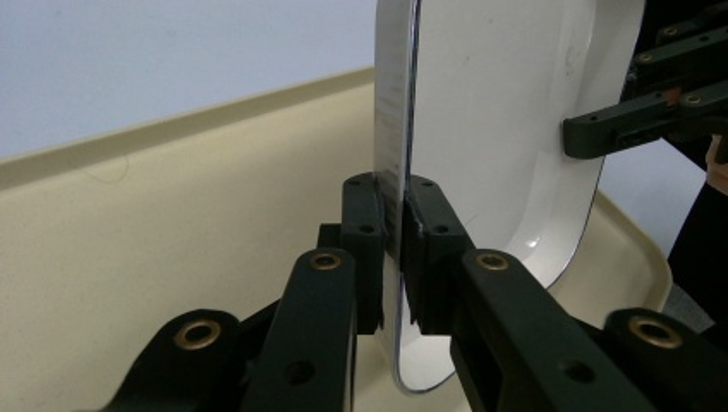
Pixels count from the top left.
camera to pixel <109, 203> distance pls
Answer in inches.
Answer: 6.7 in.
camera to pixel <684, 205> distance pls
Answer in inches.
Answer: 14.2 in.
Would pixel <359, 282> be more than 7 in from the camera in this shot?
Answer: No.
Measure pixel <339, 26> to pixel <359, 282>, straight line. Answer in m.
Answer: 0.297 m.
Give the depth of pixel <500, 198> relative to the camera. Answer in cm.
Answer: 17.3 cm.
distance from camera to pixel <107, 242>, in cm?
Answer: 16.2 cm.
